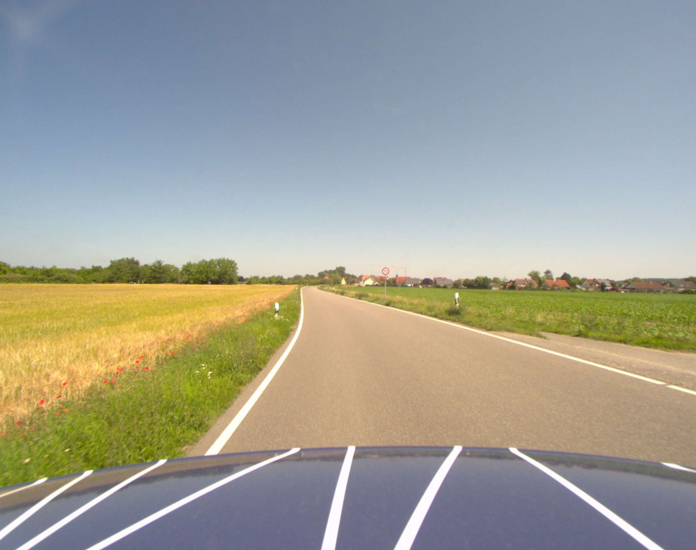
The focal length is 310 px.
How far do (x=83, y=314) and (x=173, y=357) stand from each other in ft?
44.3

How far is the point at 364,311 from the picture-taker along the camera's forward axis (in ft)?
60.2

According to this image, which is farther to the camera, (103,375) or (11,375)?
(11,375)

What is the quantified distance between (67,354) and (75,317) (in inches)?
408

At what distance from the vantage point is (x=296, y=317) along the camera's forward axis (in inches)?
609

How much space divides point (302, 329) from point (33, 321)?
11498 mm

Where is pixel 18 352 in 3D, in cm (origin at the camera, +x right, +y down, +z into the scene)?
(-791, 188, 761)

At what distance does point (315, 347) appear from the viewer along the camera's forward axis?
8.68m

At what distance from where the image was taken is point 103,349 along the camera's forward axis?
8125 millimetres

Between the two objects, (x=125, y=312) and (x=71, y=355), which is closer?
(x=71, y=355)

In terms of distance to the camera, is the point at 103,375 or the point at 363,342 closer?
the point at 103,375

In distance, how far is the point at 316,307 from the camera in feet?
77.0

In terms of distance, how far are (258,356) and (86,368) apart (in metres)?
3.40

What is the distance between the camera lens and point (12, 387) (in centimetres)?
514

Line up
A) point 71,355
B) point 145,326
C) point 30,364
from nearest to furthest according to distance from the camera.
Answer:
point 30,364, point 71,355, point 145,326

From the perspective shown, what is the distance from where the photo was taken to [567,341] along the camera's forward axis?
33.7ft

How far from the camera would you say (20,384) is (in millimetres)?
5452

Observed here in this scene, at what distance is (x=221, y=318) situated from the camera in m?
14.3

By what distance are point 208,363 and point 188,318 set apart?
27.3ft

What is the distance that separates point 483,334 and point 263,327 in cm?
725

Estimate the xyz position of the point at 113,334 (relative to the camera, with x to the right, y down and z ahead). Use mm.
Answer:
(-7588, 1927, 10229)

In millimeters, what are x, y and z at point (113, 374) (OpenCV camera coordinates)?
(-4085, 1742, 5494)

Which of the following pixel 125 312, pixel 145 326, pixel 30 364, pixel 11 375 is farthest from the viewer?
pixel 125 312
